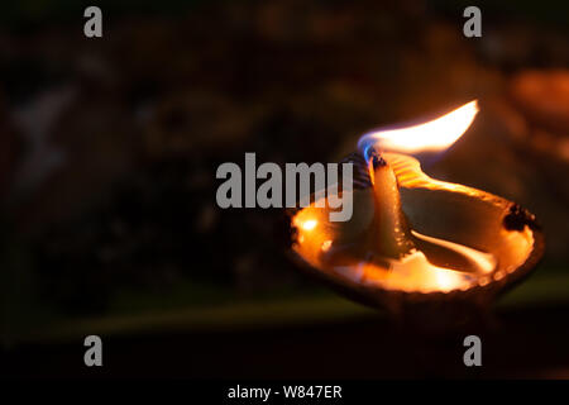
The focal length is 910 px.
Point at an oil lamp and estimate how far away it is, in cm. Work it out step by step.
Pixel: (417, 228)
Opposite edges: (291, 218), (541, 236)
Span in pixels = √((541 - 291)² + (236 - 218)²) = 251 px
Physical span ≈ 7.5 cm
Distance from the camera = focal length · physical span / span in pixels = 910 · 7.5 / 251 = 27.2 cm
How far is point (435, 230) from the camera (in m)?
0.285
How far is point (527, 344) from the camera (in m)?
0.394
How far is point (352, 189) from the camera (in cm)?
28.8
